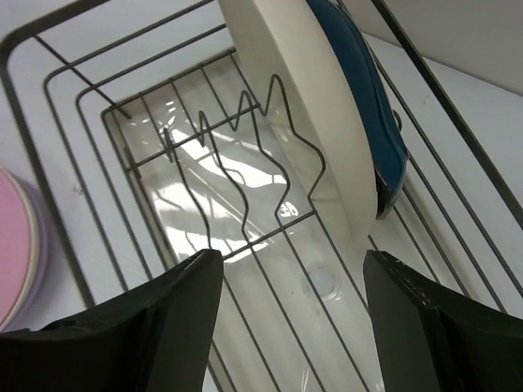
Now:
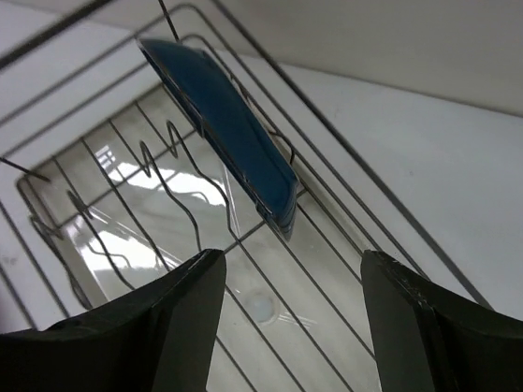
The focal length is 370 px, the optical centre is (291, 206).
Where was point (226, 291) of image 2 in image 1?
[295, 257]
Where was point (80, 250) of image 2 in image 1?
[151, 193]
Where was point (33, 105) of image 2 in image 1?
[128, 39]
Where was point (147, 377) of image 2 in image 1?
on the gripper
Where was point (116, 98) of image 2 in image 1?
[211, 45]
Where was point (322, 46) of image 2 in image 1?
[435, 24]
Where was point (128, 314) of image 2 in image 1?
on the gripper
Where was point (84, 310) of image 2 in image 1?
[150, 249]
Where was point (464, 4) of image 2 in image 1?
out of view
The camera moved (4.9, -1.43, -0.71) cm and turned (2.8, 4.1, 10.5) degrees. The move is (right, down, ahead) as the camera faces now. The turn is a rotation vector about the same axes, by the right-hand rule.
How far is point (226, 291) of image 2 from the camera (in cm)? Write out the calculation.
Same point in image 1: (295, 257)
Lens distortion: small
Without the rotation = (295, 257) rotated by (-2.8, -4.1, -10.5) degrees = (280, 276)
Parallax in x = 280 - 226 = 54 px
Pixels from centre = 280 - 291 = -11 px
Depth = (focal length × move right - pixels from centre × move ahead) / parallax = (370 × 4.9 - (-11) × (-0.71)) / 54 = (1813 - 7.81) / 54 = 1805.19 / 54 = 33.4 cm
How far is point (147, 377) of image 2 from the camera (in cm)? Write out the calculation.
Same point in image 1: it moves with the camera, so can't triangulate
Estimated depth ≈ 7.6 cm
